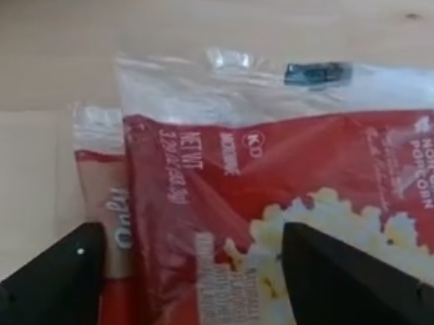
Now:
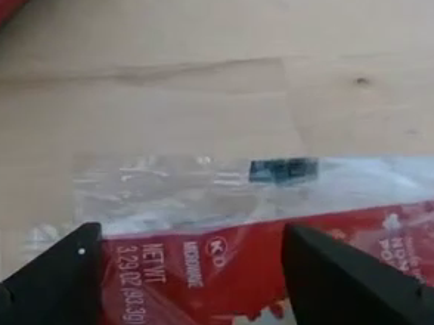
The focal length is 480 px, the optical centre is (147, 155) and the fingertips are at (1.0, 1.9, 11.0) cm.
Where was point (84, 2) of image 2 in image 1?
out of view
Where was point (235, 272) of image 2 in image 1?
[270, 164]
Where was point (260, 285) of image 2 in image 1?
[293, 178]
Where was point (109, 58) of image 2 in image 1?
out of view
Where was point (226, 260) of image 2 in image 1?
[262, 152]
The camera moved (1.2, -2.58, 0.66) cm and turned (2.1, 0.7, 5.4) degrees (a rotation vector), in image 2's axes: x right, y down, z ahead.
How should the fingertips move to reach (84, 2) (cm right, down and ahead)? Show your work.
In image 1: out of view, so can't triangulate
Estimated depth ≈ 15.9 cm
Right of the camera = (x - centre x) * depth / focal length = (84 - 147) * 15.9 / 480 = -2.1 cm
Down from the camera = (y - centre y) * depth / focal length = (2 - 155) * 15.9 / 480 = -5.1 cm
From the fingertips = (right, down, depth) - fingertips = (-2.1, -5.1, 15.9) - (1.0, 1.9, 11.0) = (-3.1, -7.0, 4.9) cm
If I closed now, would that point be between the fingertips? no
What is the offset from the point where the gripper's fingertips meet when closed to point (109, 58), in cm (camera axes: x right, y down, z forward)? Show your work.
In image 1: out of view, so can't triangulate
Estimated depth ≈ 15.4 cm
Right of the camera = (x - centre x) * depth / focal length = (109 - 147) * 15.4 / 480 = -1.2 cm
Down from the camera = (y - centre y) * depth / focal length = (58 - 155) * 15.4 / 480 = -3.1 cm
From the fingertips = (right, down, depth) - fingertips = (-1.2, -3.1, 15.4) - (1.0, 1.9, 11.0) = (-2.2, -5.0, 4.4) cm
If I closed now, would that point be between the fingertips? no
